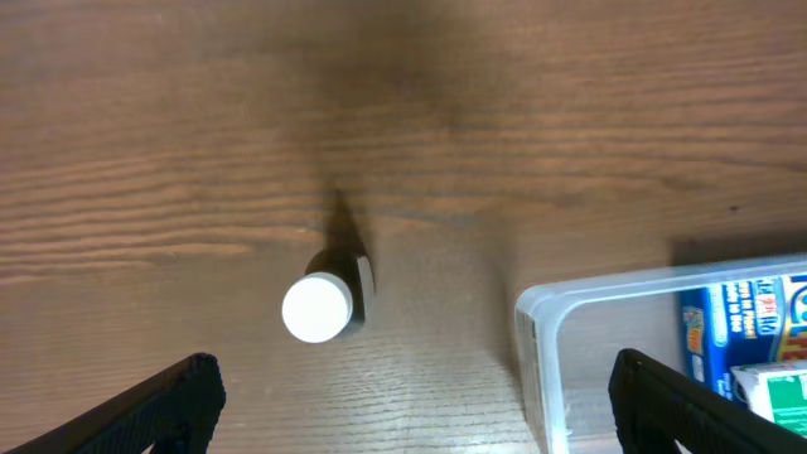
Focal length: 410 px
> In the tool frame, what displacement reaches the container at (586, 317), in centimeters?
13.0 centimeters to the right, then 11.5 centimeters down, then 16.6 centimeters forward
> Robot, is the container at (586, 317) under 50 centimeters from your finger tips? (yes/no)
Yes
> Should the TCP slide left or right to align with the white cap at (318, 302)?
Left
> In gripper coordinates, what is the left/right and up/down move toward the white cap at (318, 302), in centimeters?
3.9 centimeters to the left, then 3.8 centimeters down
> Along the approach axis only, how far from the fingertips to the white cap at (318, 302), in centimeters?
7.9 centimeters
